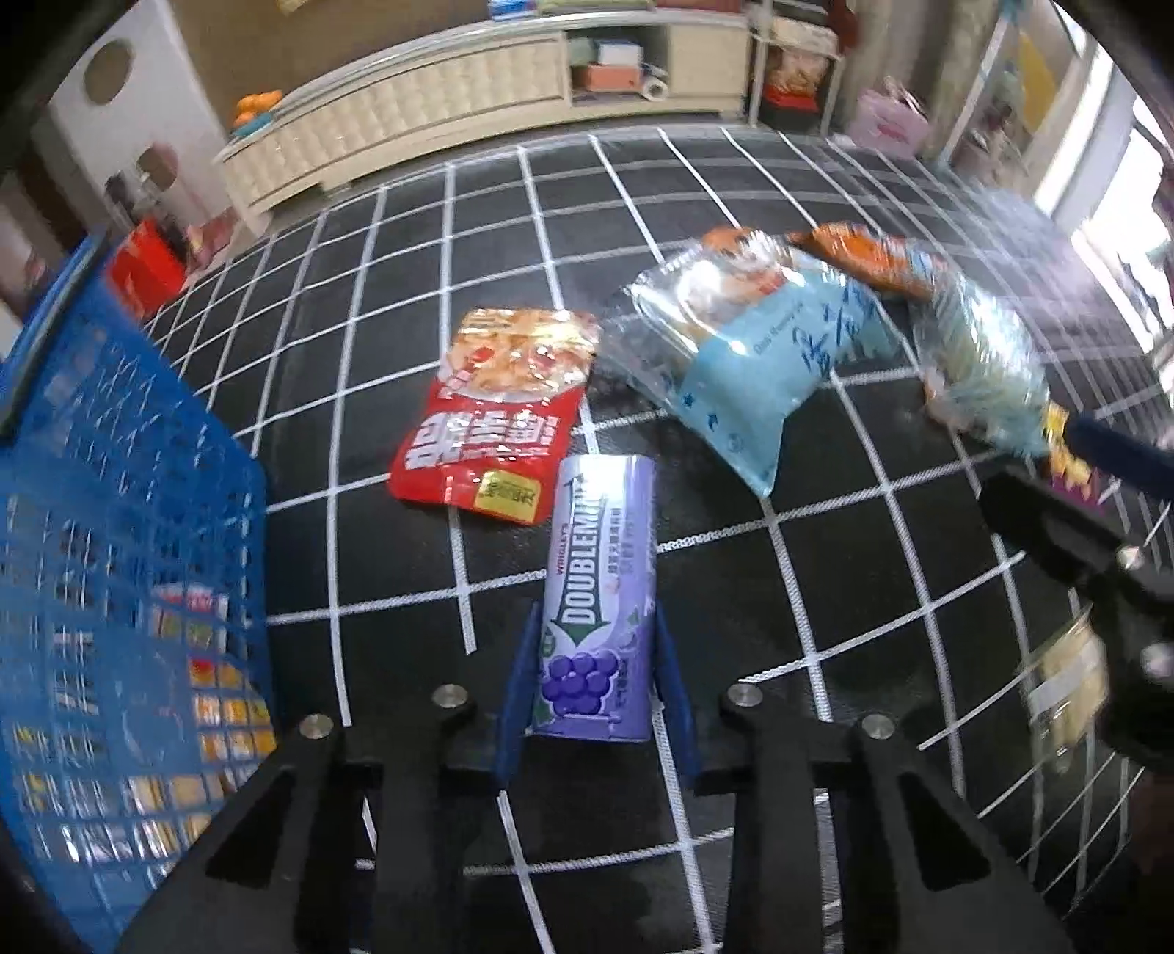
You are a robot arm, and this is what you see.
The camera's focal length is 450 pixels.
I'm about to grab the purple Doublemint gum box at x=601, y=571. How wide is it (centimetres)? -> 2.6 centimetres.
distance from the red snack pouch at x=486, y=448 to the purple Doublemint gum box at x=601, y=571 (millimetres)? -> 57 millimetres.
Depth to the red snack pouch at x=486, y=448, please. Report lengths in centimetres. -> 13.7 centimetres.
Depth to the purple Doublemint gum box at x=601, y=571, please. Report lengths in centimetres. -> 10.4 centimetres.
